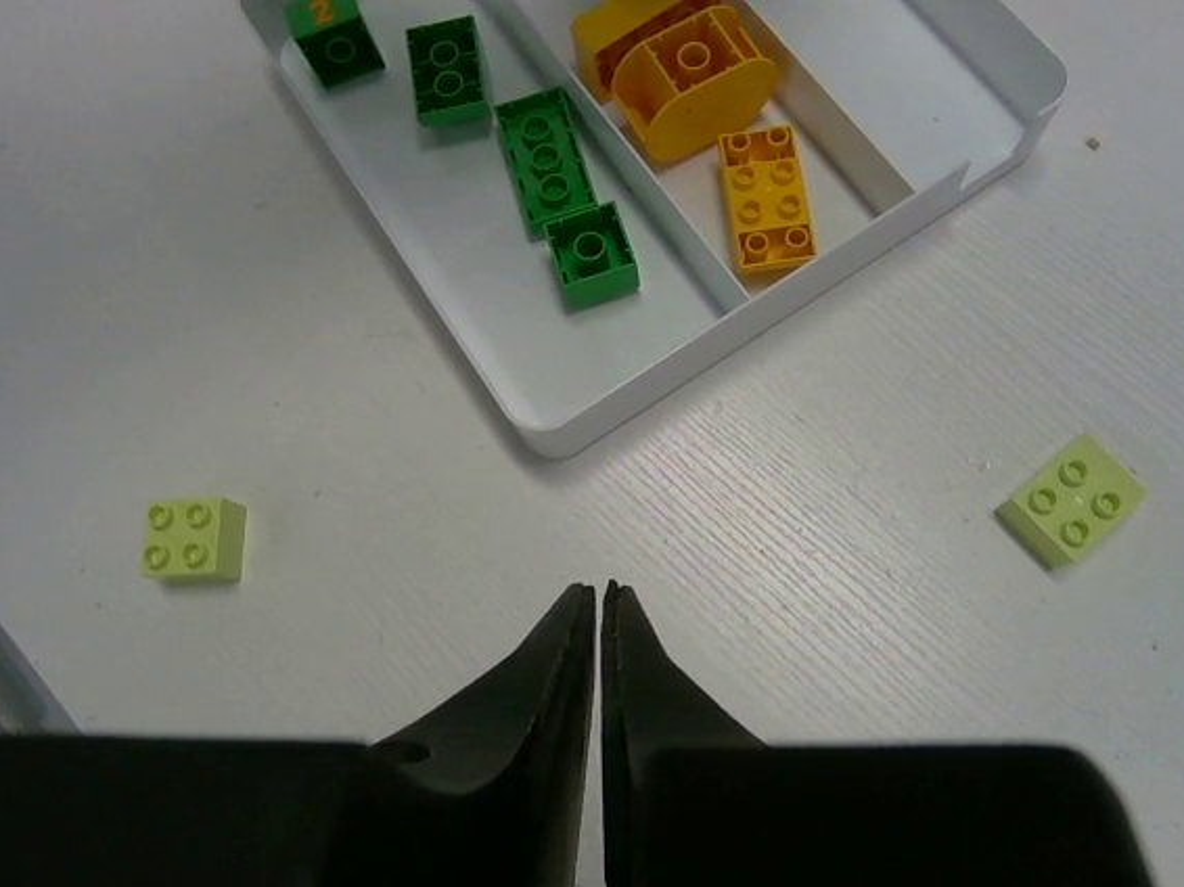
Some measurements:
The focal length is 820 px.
What's the minimum gripper opening that fits around the yellow-green brick at x=1082, y=492? (in cm)
Answer:
about 4.4 centimeters
How far into the scene is the small lego at x=446, y=53, counting from the camera? (in cm)
Answer:
about 36.7 centimeters
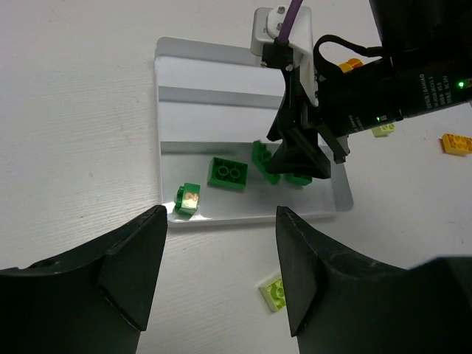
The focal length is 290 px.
What's the minimum gripper opening that fits around the small green brick at x=226, y=173? (in cm)
Answer:
about 5.0 centimeters
How far into the scene is the small green brick at x=226, y=173, counting from the camera? (in cm)
Answer:
about 37.2 centimeters
